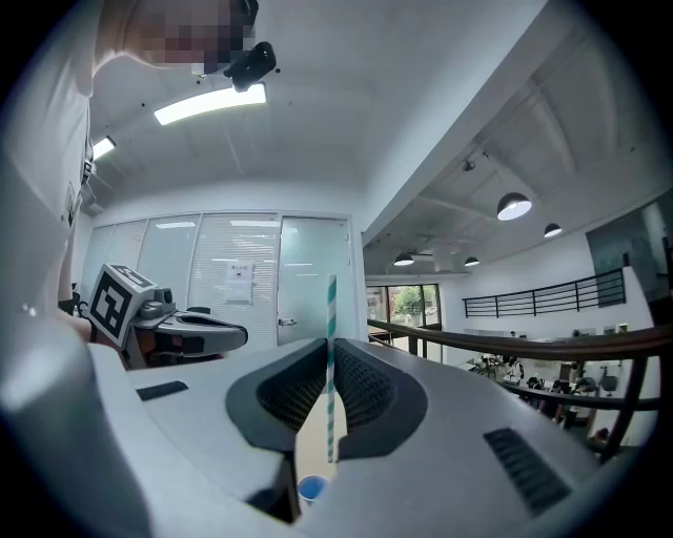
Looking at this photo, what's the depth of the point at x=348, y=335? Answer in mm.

1818

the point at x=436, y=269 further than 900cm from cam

No

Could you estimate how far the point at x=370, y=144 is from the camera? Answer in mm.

1757

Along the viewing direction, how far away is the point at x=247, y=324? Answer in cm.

162.3

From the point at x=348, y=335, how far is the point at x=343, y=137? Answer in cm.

282.3

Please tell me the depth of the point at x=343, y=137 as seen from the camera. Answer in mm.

2037

